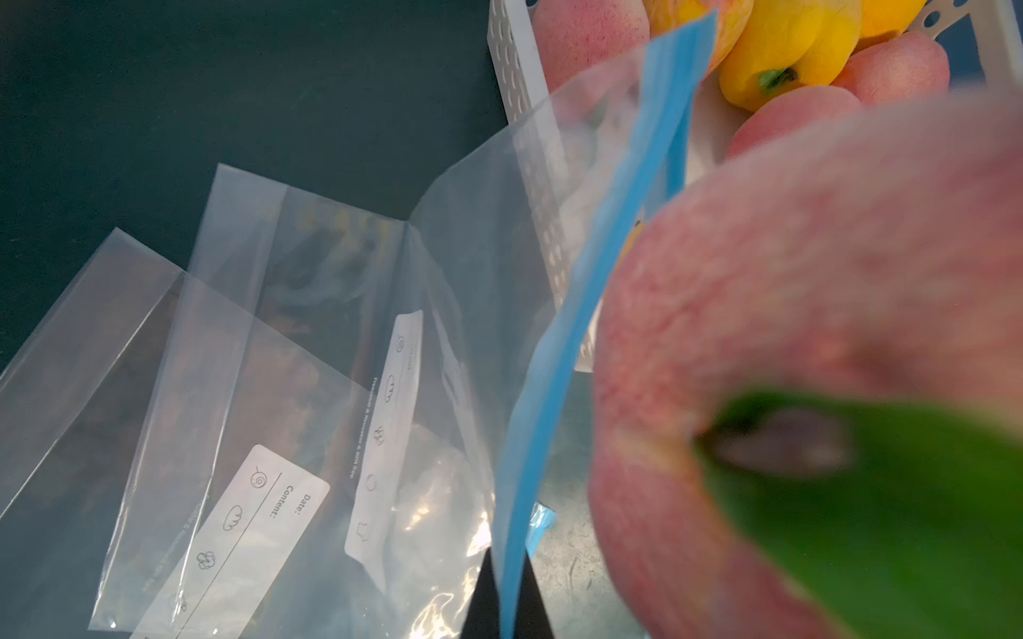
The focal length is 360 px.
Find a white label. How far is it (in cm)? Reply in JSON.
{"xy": [253, 526], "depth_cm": 21.1}
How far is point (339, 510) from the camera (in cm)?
21.8
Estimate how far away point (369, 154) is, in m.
0.24
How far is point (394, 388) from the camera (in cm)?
22.7
